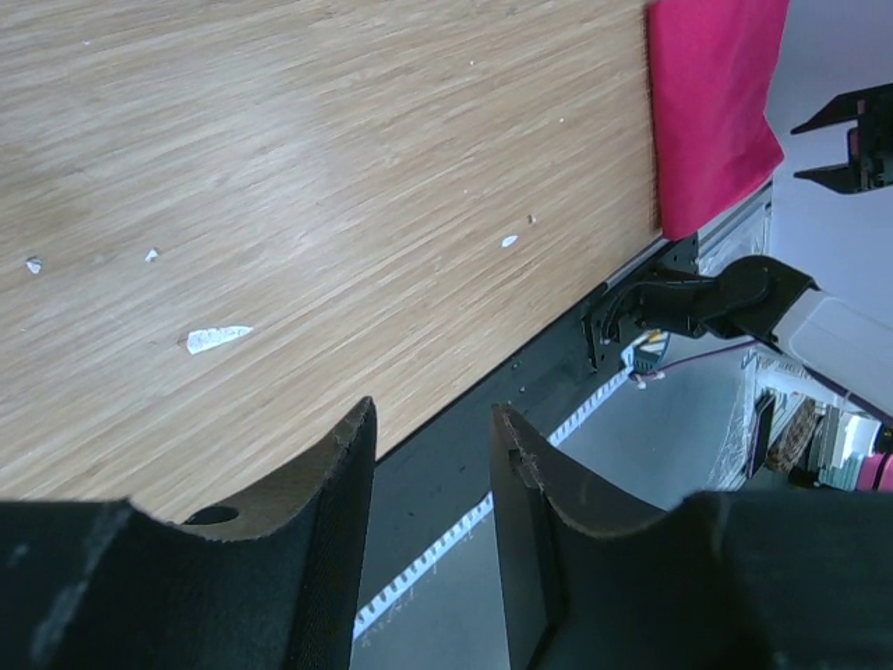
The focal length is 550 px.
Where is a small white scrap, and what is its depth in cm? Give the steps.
Location: (200, 341)
Edges: (185, 344), (252, 328)
Span in the image = √((252 − 185)² + (344 − 328)²) = 69 px
Physical span ≈ 3.5 cm
Distance from the camera = focal length × physical span / span in the image = 550 × 3.5 / 69 = 27.9 cm
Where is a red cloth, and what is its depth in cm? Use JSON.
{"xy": [712, 48], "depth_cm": 47.6}
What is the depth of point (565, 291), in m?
0.491
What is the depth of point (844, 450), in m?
1.224
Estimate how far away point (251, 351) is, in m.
0.311
